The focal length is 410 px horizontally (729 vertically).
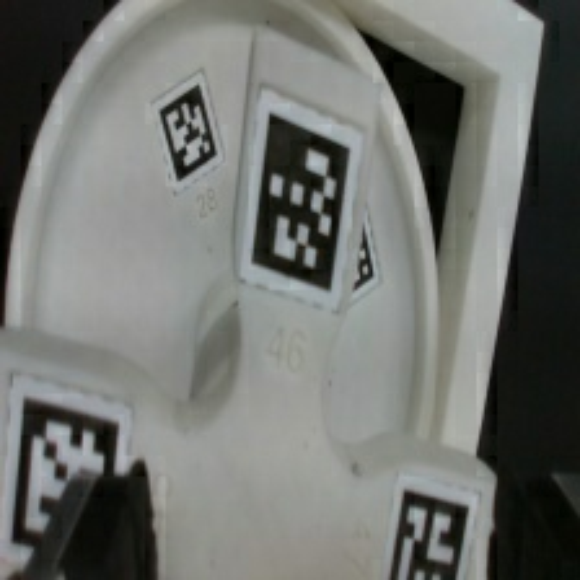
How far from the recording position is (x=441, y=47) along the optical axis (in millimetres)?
189

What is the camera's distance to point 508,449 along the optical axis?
0.241 metres

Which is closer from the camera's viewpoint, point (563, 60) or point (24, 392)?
point (24, 392)

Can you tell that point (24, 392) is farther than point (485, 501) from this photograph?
No

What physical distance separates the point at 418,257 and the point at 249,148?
0.455ft

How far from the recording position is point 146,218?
0.188 meters

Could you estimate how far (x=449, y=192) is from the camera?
217 millimetres

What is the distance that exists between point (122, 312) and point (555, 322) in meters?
0.237

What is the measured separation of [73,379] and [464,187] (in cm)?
18.2

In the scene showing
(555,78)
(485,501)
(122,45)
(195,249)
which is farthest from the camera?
(555,78)

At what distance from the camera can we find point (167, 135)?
18.7 cm

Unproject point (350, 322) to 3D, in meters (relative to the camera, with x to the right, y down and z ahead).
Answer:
(0.029, 0.011, 0.211)

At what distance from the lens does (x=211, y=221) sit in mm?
194

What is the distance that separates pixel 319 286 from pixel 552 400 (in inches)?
8.40

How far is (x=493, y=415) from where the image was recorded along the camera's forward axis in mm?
237

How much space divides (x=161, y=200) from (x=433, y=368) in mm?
140

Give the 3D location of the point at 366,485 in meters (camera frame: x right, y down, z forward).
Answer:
(0.018, 0.028, 0.103)

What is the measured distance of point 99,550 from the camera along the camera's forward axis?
65 millimetres

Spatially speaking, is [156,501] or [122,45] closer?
[156,501]

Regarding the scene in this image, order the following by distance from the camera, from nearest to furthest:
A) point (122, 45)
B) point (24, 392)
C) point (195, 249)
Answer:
point (24, 392), point (122, 45), point (195, 249)

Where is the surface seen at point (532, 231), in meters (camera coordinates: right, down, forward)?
(0.134, -0.017, 0.232)

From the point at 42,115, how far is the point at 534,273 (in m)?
0.258

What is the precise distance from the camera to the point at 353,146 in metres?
0.092
